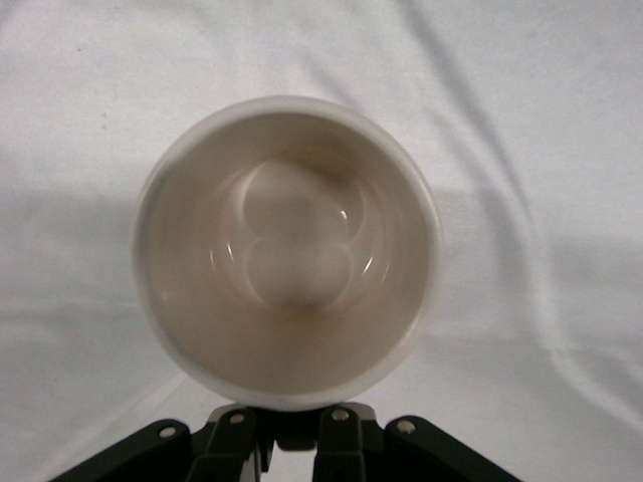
Question: what depth is pixel (414, 377) at
Reply in plain English.
Answer: The camera is 0.297 meters from pixel (414, 377).

Question: Distance, pixel (330, 281) to pixel (39, 200)? Reply in plain English.
Answer: That's roughly 0.239 meters.

Question: Tell me if pixel (330, 281) is beyond 0.4 meters from the camera. Reply YES or NO.
Answer: NO

